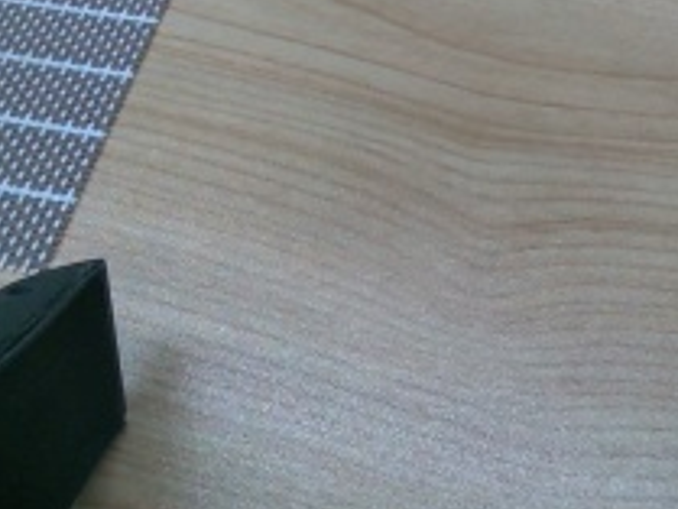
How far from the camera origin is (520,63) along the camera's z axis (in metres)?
0.121

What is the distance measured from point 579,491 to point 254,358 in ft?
0.159

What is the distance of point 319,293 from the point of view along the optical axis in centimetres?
10.7

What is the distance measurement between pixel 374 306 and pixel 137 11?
0.237 feet

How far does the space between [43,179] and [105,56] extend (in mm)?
26

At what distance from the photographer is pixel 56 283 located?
0.266 feet

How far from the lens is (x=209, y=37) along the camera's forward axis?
0.128 metres

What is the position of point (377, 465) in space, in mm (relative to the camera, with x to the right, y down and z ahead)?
(5, 29, 96)

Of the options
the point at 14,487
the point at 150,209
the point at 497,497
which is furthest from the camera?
the point at 150,209

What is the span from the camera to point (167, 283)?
0.359ft

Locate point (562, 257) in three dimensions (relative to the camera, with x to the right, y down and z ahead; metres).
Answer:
(0.034, 0.000, 0.106)

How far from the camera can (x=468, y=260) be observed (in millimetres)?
107

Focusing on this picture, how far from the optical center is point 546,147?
0.374 feet

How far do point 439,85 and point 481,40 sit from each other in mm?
13

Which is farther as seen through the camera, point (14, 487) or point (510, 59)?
point (510, 59)

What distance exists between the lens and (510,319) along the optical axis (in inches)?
4.04

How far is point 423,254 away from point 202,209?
0.036m

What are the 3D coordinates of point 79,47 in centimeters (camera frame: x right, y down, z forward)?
(-4.6, -3.7, 12.9)

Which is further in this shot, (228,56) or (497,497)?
(228,56)

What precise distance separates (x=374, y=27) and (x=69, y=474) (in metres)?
0.088

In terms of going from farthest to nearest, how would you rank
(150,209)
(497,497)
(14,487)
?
1. (150,209)
2. (497,497)
3. (14,487)

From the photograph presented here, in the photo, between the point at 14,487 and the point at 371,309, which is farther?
the point at 371,309

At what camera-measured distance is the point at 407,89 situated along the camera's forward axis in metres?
0.121
